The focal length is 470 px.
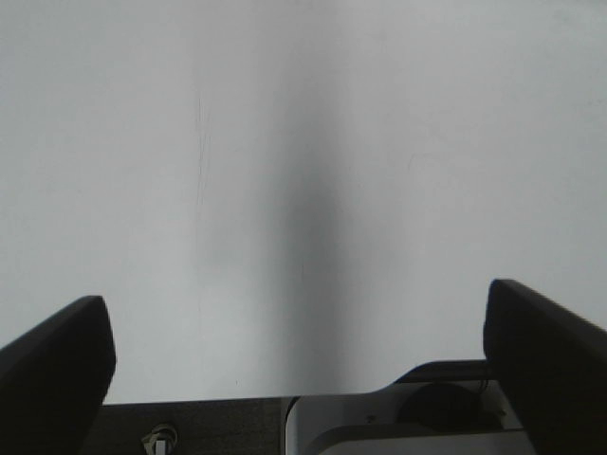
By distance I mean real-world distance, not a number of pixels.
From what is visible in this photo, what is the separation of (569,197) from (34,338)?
17.98 inches

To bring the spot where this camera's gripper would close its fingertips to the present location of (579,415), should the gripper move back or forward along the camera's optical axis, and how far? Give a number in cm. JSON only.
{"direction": "back", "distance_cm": 3.5}

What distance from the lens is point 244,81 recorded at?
408mm

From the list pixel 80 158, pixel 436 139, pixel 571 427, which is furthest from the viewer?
pixel 436 139

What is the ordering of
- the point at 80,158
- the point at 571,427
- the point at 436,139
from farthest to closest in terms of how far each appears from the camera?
the point at 436,139, the point at 80,158, the point at 571,427

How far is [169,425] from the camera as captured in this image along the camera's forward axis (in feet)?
4.147

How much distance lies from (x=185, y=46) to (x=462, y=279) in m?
0.318

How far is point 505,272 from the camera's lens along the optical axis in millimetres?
428

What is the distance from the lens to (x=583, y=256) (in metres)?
0.436

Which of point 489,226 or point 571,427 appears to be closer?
point 571,427

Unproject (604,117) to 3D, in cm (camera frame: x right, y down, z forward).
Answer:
(28.4, -8.4, 44.3)

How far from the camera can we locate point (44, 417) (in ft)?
0.300

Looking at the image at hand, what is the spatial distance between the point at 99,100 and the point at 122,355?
8.43 inches

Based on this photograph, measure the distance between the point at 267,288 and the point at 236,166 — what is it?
0.359ft

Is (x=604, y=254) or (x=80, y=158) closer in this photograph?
(x=80, y=158)

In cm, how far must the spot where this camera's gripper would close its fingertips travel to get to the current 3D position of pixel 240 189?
29.3

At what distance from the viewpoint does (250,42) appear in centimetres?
41.0

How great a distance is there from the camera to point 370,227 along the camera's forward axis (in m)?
0.416

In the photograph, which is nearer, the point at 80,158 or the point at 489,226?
the point at 80,158

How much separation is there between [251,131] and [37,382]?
0.334m

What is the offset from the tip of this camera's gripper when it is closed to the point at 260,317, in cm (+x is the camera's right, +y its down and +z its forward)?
(-3.5, 6.3, 28.2)

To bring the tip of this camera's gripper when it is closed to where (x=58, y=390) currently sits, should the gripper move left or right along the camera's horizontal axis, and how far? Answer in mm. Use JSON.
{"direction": "left", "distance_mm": 49}

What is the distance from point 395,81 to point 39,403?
389 millimetres

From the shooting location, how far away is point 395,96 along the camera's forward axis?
1.384 feet

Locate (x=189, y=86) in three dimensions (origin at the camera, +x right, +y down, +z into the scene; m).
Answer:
(-0.096, -0.103, 0.403)

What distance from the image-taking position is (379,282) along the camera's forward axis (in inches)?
16.34

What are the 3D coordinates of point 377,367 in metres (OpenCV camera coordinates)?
(0.066, 0.141, 0.412)
